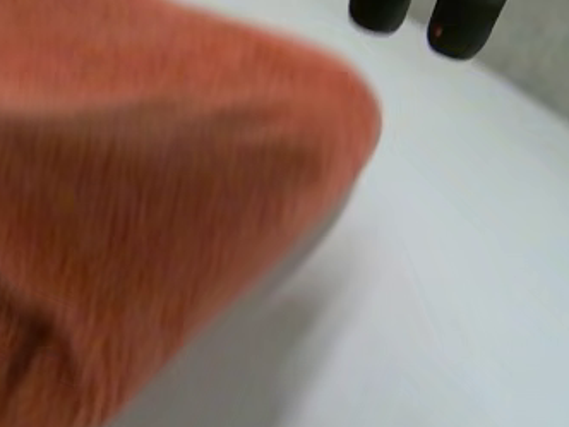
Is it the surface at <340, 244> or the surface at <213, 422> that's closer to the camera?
The surface at <213, 422>.

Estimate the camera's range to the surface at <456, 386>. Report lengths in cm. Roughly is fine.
40 cm.

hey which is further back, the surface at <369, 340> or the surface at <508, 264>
The surface at <508, 264>.

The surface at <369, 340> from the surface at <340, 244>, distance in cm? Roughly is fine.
7 cm.

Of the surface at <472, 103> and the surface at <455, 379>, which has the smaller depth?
The surface at <455, 379>.

